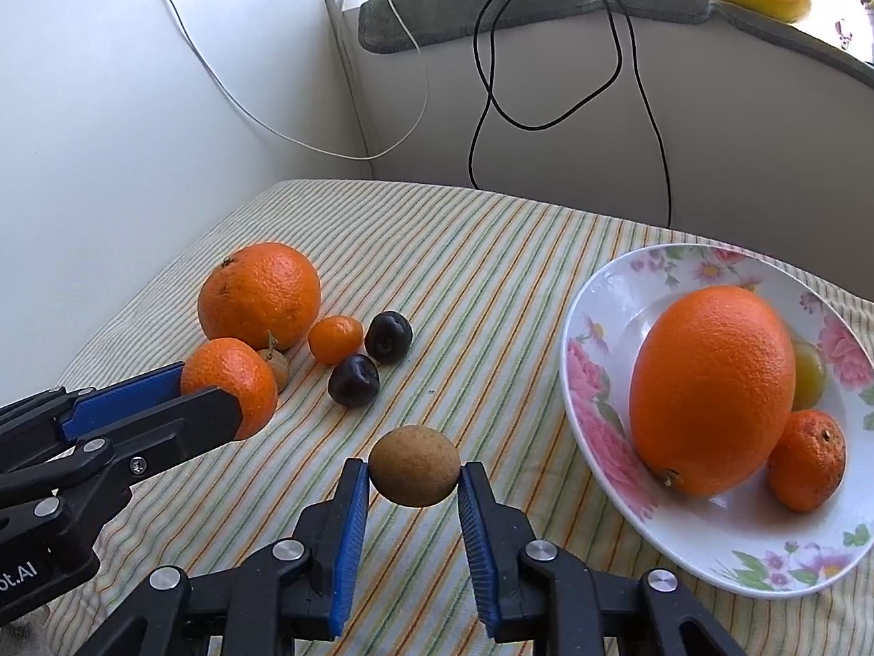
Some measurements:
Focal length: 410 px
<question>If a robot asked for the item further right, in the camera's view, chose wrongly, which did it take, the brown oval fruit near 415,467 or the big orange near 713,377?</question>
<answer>the brown oval fruit</answer>
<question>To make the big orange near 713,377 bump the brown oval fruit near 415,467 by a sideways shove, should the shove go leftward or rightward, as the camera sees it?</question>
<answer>leftward</answer>
